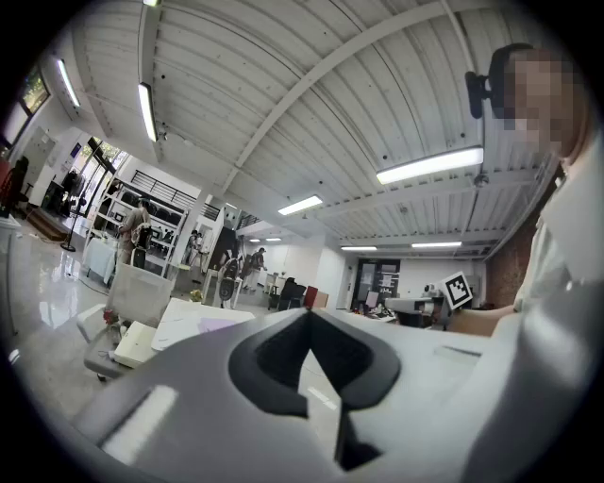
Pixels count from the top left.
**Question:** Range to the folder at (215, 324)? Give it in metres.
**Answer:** About 0.71 metres.

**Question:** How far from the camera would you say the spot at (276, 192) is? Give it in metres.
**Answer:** 3.12 metres.

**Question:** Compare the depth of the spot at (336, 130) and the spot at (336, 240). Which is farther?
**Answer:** The spot at (336, 240) lies farther out.

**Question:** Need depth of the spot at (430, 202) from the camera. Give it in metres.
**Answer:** 1.99 metres from the camera.

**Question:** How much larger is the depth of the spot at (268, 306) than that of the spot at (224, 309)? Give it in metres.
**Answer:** 3.22 metres, approximately.

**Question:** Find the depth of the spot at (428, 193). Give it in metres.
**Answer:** It's about 1.67 metres away.

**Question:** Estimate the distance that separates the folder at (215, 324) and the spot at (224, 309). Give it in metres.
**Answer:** I get 0.39 metres.

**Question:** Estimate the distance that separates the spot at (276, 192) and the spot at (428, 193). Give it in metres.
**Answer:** approx 2.92 metres

